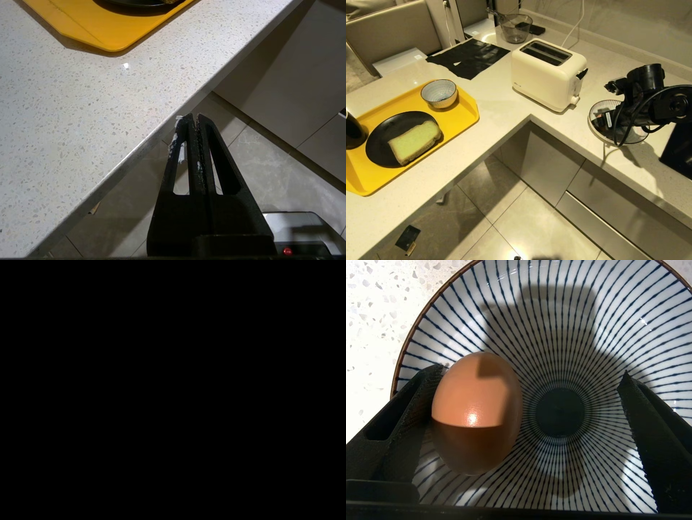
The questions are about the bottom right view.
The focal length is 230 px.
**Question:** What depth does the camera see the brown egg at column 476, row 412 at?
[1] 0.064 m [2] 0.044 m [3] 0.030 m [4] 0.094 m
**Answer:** 4

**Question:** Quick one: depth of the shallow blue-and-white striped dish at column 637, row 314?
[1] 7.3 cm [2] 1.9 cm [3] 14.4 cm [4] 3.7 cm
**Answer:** 3

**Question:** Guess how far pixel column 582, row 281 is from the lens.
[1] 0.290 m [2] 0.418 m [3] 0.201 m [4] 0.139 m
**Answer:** 4

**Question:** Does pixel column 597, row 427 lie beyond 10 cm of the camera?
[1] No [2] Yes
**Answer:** 2

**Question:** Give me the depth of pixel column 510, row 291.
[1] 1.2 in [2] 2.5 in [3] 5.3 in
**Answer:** 3

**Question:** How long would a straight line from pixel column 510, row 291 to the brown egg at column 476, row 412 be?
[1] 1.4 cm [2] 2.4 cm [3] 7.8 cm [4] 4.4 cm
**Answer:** 3

